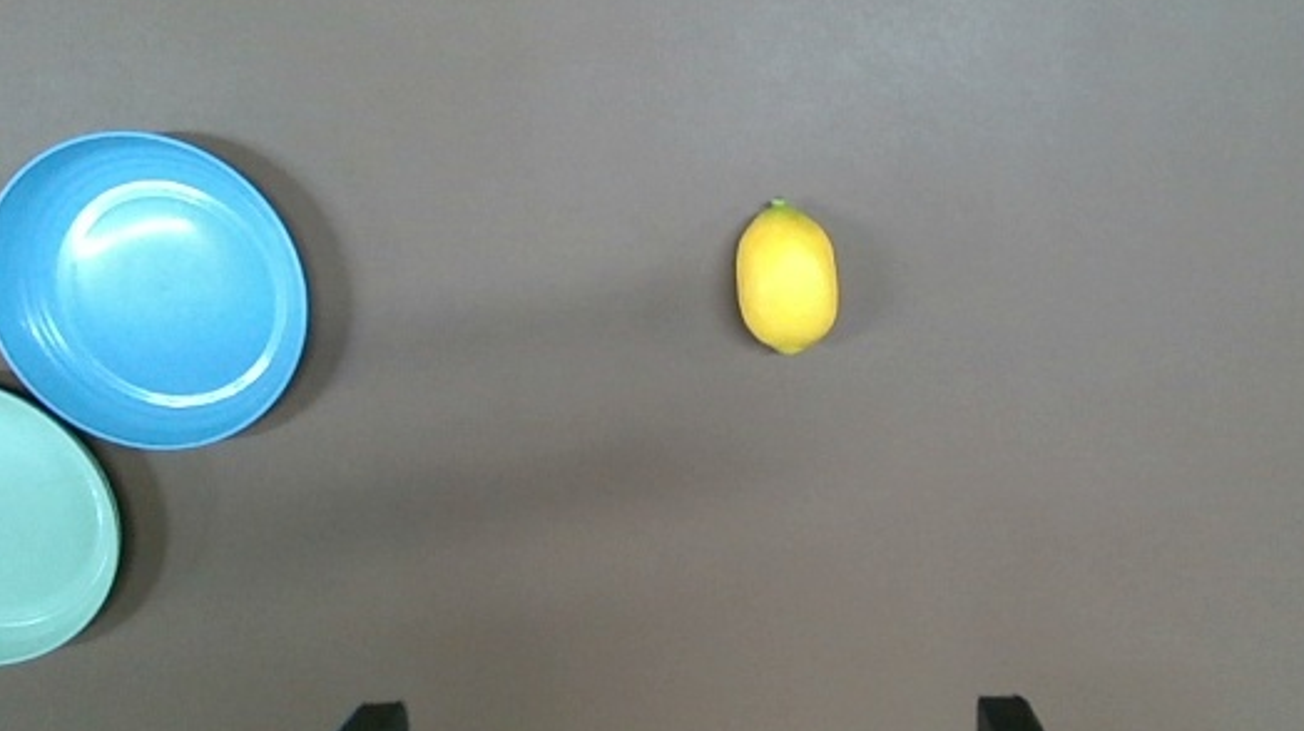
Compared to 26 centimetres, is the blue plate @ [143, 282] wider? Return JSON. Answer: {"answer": false}
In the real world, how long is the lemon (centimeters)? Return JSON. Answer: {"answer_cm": 9.1}
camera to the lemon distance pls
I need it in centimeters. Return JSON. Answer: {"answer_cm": 56.5}
